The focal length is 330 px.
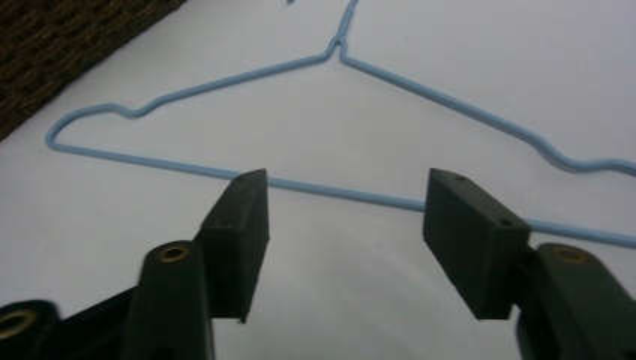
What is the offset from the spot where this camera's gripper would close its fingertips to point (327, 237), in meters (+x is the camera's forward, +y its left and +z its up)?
(0.058, 0.003, -0.022)

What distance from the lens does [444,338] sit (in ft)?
0.46

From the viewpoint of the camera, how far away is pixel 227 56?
0.25 m

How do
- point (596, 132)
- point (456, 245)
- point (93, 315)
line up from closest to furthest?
point (93, 315) → point (456, 245) → point (596, 132)

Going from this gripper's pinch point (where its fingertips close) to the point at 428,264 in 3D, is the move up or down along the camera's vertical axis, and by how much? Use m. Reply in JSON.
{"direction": "down", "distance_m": 0.032}

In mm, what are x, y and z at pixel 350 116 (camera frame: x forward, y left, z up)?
(202, -21, 40)

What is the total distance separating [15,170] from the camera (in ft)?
0.77

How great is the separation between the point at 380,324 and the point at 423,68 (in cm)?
15.6

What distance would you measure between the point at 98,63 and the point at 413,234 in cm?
28.5

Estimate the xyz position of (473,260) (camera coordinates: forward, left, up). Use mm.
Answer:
(78, -38, -19)

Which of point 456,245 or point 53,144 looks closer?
point 456,245

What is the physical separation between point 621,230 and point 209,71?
10.30 inches

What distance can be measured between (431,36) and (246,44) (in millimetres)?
135

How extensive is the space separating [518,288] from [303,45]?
0.698 feet

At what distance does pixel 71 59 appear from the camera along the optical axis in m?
0.25

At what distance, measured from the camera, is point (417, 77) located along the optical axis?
206 mm

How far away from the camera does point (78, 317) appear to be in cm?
6.2

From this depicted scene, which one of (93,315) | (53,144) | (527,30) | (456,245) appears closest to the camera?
(93,315)

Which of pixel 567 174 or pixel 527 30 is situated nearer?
pixel 567 174

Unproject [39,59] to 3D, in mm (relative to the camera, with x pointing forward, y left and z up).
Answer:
(240, 205, 90)

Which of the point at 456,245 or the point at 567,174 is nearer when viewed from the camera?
the point at 456,245

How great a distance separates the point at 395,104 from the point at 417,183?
5.5 cm

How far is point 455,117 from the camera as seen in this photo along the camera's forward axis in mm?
188

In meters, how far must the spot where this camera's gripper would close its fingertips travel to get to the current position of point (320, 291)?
0.07

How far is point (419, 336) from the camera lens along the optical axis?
0.469 ft

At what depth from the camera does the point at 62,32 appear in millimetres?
241

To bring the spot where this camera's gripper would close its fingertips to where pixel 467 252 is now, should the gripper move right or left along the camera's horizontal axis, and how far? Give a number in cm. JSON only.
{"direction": "right", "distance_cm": 2.8}
